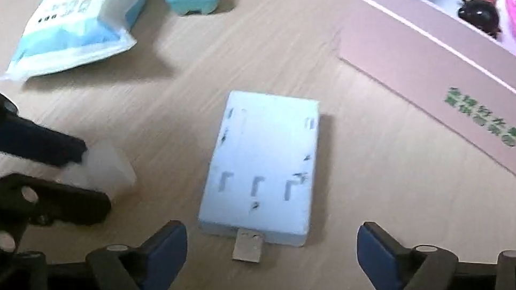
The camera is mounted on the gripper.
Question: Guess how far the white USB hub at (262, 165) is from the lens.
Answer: Approximately 18.5 centimeters

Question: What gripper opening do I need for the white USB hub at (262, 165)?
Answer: Approximately 4.9 centimeters

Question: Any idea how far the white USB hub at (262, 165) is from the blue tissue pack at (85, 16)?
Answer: Approximately 14.2 centimeters

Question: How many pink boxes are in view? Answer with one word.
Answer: One

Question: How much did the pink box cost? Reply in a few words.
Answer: Can't tell from the photo

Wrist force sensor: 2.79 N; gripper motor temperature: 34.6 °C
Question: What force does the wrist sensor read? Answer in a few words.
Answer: 2.79 N

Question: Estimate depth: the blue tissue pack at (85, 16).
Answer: Approximately 21.8 centimeters

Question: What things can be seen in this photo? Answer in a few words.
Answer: White rectangular device, pink box, blue and white packet, gripper parts, wooden table

